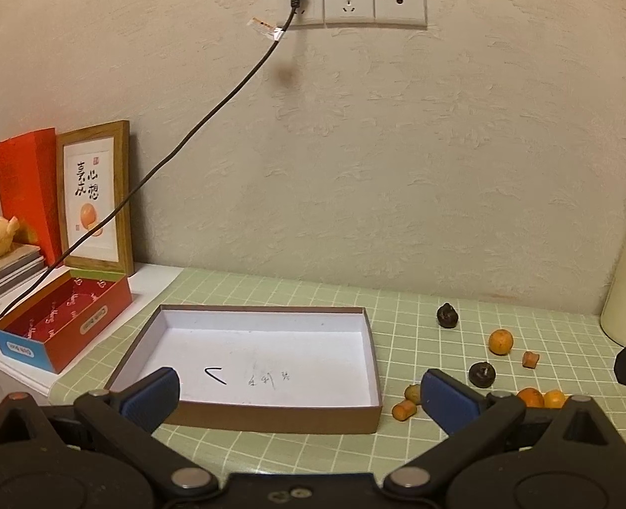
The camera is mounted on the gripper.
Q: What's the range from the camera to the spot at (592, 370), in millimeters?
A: 449
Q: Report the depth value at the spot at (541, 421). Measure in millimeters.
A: 78
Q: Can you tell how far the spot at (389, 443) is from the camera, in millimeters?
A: 370
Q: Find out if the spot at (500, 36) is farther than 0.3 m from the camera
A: yes
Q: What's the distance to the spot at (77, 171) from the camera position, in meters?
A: 0.751
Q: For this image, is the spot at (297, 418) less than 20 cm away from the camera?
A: no
